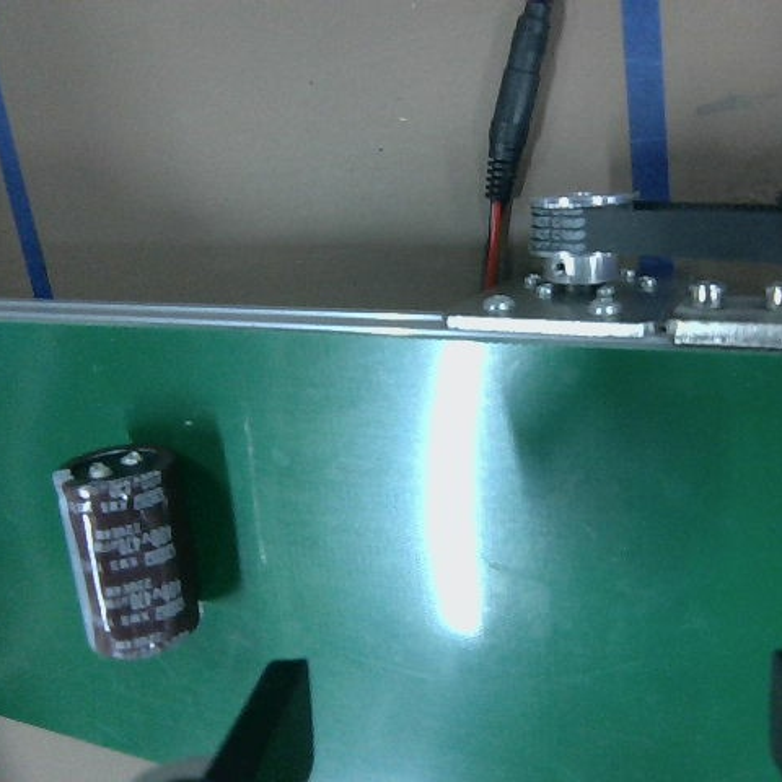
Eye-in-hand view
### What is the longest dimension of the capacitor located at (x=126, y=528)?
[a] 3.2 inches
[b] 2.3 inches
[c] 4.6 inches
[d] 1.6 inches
[b] 2.3 inches

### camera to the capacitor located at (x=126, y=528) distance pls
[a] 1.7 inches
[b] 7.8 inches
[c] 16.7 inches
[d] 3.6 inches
[b] 7.8 inches

